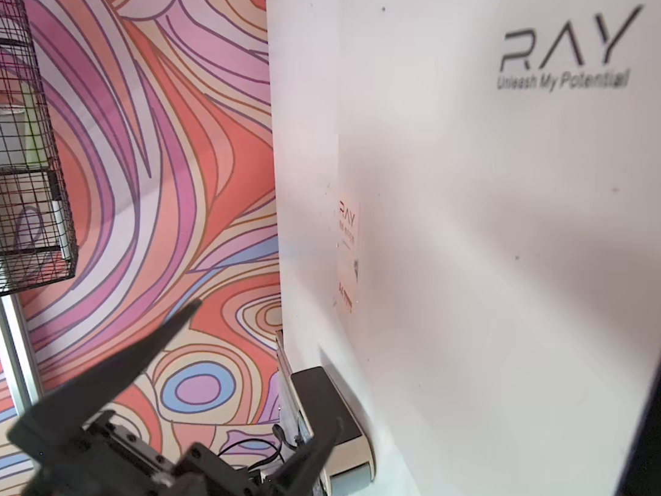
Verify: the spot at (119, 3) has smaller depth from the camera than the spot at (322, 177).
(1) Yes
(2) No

2

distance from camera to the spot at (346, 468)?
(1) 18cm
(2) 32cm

2

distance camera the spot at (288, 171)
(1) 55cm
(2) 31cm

1

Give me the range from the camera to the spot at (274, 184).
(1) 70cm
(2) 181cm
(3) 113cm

1

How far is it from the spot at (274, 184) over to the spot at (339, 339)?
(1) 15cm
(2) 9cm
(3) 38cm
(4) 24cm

3

